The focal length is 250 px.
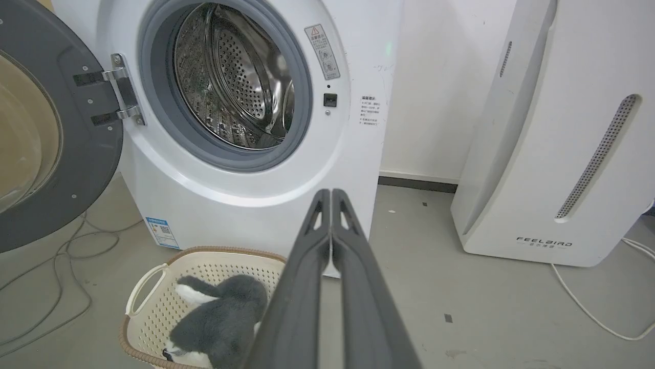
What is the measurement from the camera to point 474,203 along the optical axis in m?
0.71

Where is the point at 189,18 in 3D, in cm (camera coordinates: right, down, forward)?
(-25.7, -30.4, 45.7)

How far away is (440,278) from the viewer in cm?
69.2

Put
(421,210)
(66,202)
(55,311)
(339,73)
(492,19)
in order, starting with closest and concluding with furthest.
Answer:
(339,73) → (66,202) → (55,311) → (492,19) → (421,210)

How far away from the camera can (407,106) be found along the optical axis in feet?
2.90

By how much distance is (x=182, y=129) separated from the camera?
21.06 inches

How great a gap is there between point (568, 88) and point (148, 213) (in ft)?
3.24

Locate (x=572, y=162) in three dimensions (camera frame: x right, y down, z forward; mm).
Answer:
(528, -41, 524)

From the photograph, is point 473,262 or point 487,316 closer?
point 487,316

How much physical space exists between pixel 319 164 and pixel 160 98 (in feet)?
1.13

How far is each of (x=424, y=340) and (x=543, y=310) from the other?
1.069ft

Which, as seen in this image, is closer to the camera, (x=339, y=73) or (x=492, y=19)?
(x=339, y=73)

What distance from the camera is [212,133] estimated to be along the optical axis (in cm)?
60.9

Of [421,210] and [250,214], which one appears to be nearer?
[250,214]

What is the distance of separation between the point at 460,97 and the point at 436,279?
583 mm

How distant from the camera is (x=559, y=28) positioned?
0.42m

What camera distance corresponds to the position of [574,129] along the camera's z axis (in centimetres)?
49.0

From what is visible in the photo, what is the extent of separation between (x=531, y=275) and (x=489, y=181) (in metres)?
0.31

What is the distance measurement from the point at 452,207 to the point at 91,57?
1018mm

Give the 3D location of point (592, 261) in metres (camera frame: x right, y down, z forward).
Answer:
(0.737, 0.220, 0.667)

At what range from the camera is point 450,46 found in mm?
766

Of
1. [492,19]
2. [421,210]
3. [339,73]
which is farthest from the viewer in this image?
[421,210]

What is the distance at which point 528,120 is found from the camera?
0.51 metres
